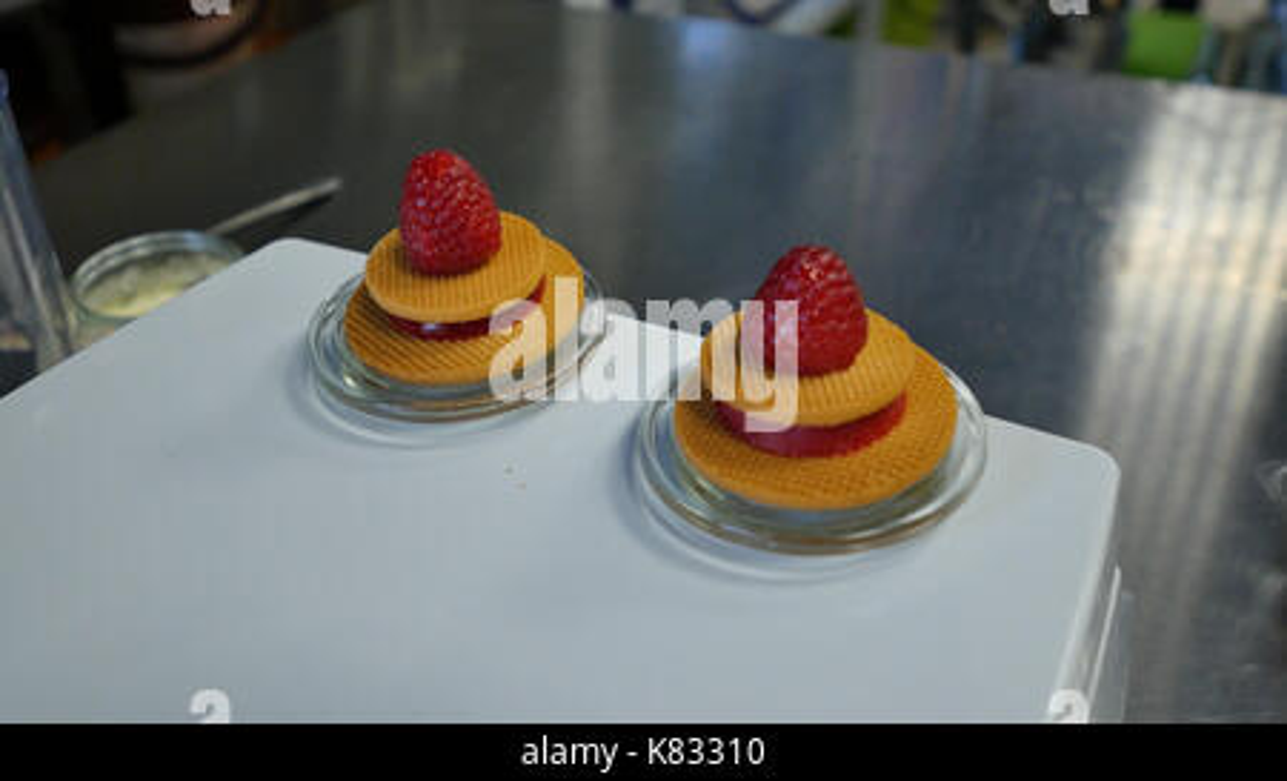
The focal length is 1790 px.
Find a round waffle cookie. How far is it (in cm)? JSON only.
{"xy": [836, 470], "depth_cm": 40.6}
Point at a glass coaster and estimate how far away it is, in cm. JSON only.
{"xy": [799, 527], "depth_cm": 39.8}
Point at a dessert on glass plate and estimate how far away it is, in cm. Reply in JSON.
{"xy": [810, 424], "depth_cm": 40.6}
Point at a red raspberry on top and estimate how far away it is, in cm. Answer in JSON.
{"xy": [816, 310], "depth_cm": 41.2}
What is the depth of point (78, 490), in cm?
41.2
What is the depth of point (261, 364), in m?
0.45
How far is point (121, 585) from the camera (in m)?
0.39
